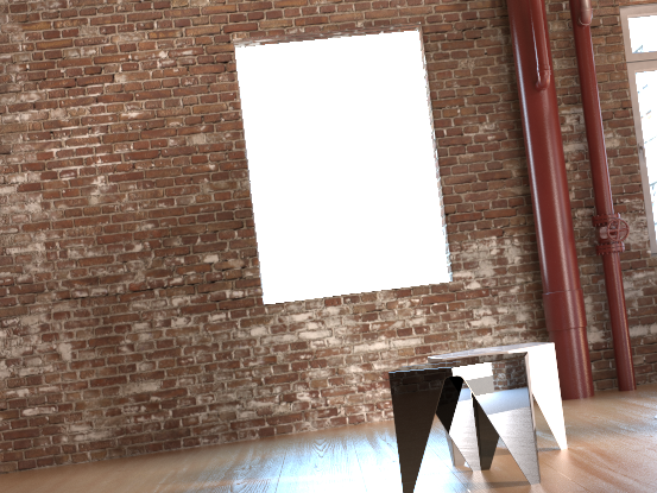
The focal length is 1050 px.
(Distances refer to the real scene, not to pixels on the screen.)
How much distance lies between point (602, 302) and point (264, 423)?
8.06ft

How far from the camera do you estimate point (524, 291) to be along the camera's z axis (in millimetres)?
7132

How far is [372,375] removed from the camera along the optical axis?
7.08m

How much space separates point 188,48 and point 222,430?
8.45ft

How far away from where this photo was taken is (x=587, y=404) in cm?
636

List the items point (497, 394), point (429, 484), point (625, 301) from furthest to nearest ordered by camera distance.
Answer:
1. point (625, 301)
2. point (429, 484)
3. point (497, 394)

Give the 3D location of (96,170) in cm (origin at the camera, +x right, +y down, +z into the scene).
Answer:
(-152, -50, 717)

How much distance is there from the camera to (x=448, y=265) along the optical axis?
7259 mm

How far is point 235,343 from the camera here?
7.09 m

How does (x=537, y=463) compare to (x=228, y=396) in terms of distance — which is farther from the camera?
(x=228, y=396)

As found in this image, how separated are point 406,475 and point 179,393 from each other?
3306 mm

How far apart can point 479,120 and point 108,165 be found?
8.24 feet

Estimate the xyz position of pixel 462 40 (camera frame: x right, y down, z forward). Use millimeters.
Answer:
(929, -1426, 7256)

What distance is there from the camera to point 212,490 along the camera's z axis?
16.3 feet

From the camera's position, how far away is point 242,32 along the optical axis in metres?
7.24

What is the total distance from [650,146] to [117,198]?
370 cm

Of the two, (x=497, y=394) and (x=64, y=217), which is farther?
(x=64, y=217)

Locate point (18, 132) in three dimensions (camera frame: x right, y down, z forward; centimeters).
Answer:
(-203, -75, 718)

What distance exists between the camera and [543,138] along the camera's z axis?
6891mm

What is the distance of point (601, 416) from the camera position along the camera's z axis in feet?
18.6

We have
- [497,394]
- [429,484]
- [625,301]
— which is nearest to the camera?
[497,394]

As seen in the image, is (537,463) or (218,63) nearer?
(537,463)

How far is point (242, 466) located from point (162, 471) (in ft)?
1.83
